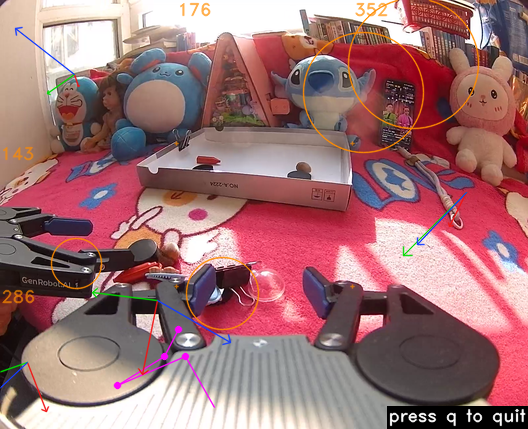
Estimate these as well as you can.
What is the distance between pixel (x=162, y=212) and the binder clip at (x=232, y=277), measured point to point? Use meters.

0.151 meters

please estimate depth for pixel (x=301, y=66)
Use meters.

0.407 meters

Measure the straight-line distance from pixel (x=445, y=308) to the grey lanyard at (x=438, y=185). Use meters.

0.216 meters

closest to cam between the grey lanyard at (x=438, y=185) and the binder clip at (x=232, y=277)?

the binder clip

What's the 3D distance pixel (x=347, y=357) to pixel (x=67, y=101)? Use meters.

0.822 meters

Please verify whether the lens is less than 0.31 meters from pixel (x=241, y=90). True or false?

false

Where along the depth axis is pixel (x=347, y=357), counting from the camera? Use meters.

0.048 meters

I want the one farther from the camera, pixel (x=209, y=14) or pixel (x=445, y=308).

pixel (x=209, y=14)

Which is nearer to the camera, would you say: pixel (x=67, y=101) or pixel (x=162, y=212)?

pixel (x=162, y=212)

